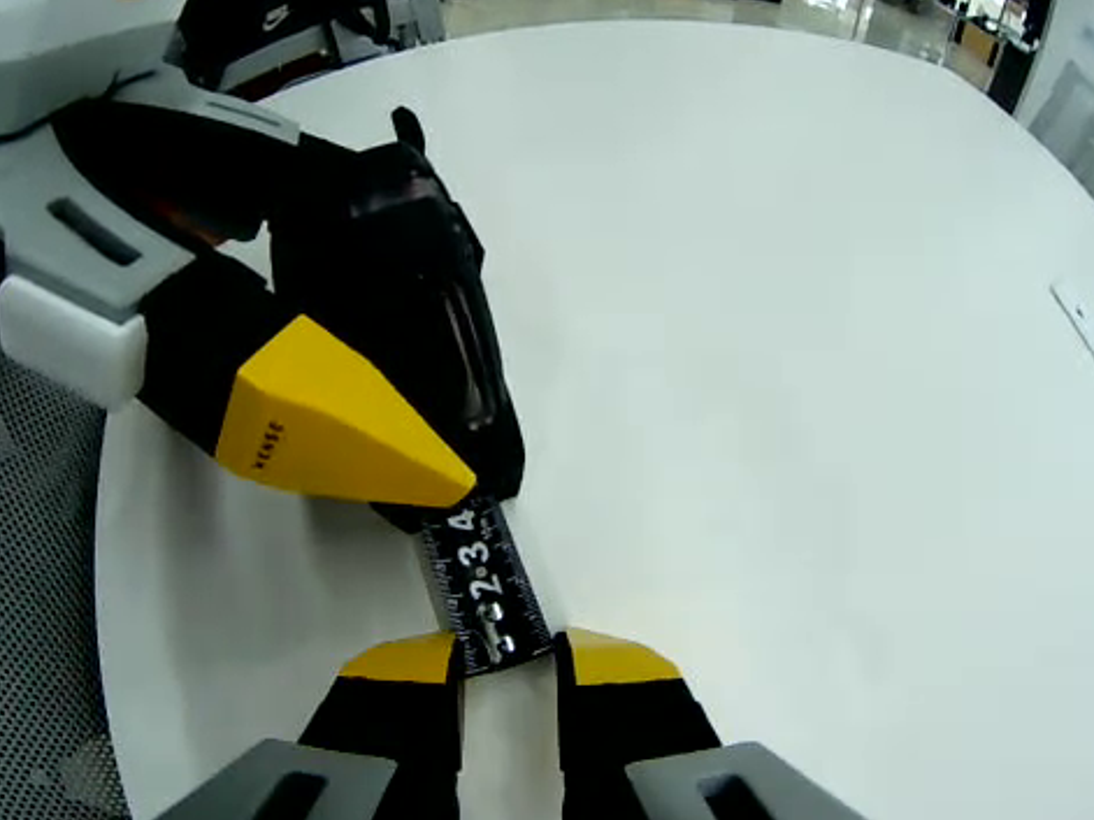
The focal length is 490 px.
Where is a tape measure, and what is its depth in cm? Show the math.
Pixel: (486, 598)
Edge pixels: (435, 603), (524, 569)
Size in the image = √((524 - 435)² + (603 - 569)²) = 95 px
Real size ≈ 2.4 cm
Depth = focal length · real size / size in the image = 490 · 2.4 / 95 = 12.4 cm
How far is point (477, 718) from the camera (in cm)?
11.5
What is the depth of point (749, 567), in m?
0.128
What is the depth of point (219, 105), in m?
0.117
